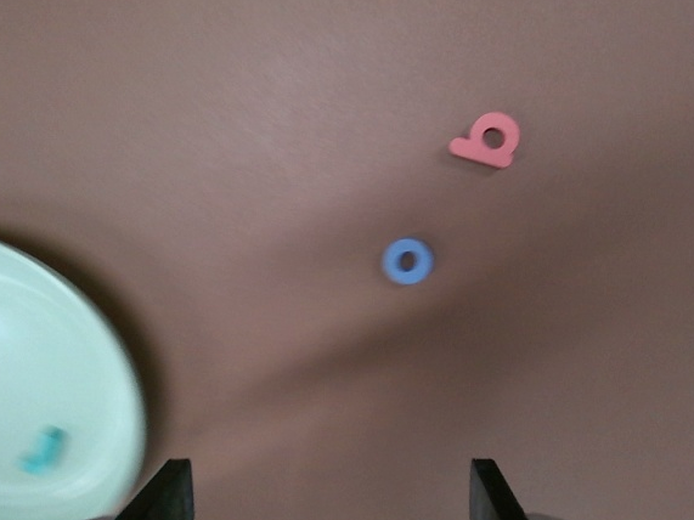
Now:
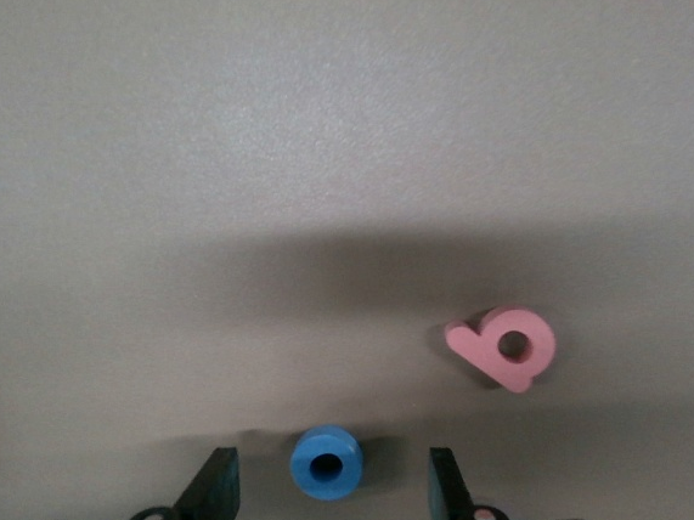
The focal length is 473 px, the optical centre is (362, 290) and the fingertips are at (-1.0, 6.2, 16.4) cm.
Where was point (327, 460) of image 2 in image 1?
[407, 256]
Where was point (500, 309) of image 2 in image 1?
[476, 118]
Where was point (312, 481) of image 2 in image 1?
[401, 273]
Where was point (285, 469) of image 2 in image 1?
[382, 277]
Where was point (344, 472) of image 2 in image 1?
[421, 261]
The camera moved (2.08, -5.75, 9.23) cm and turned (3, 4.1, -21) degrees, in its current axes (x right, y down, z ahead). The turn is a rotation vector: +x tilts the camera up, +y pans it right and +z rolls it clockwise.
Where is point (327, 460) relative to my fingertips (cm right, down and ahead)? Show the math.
In image 1: (407, 256)
Lens distortion: small
Corrected for the turn = (407, 256) rotated by (-3, -4.1, 21) degrees = (378, 293)
Parallax in y = 293 - 460 = -167 px
Pixels from centre = 293 - 290 = 3 px
Depth = (focal length · move down - pixels from centre · move ahead) / parallax = (473 · (-5.75) - 3 · 9.23) / (-167) = (-2719.75 - 27.69) / (-167) = -2747.44 / (-167) = 16.5 cm
Right of the camera = (x - centre x) · depth / focal length = (327 - 362) · 16.5 / 473 = -1.2 cm
Down from the camera = (y - centre y) · depth / focal length = (460 - 290) · 16.5 / 473 = 5.9 cm
Offset = (right, down, depth) - fingertips = (-1.2, 5.9, 16.5) - (-1.0, 6.2, 16.4) = (-0.2, -0.3, 0.1) cm
Would the fingertips close on that exact spot? yes
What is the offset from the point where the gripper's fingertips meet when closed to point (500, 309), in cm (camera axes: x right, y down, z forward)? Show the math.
In image 1: (476, 118)
Lens distortion: small
Corrected for the turn = (476, 118) rotated by (-3, -4.1, 21) degrees = (488, 192)
Parallax in y = 192 - 309 = -117 px
Pixels from centre = 192 - 290 = -98 px
Depth = (focal length · move down - pixels from centre · move ahead) / parallax = (473 · (-5.75) - (-98) · 9.23) / (-117) = (-2719.75 - (-904.54)) / (-117) = -1815.21 / (-117) = 15.5 cm
Right of the camera = (x - centre x) · depth / focal length = (500 - 362) · 15.5 / 473 = 4.5 cm
Down from the camera = (y - centre y) · depth / focal length = (309 - 290) · 15.5 / 473 = 0.6 cm
Offset = (right, down, depth) - fingertips = (4.5, 0.6, 15.5) - (-1.0, 6.2, 16.4) = (5.5, -5.6, -0.9) cm
Would the fingertips close on that exact spot? no
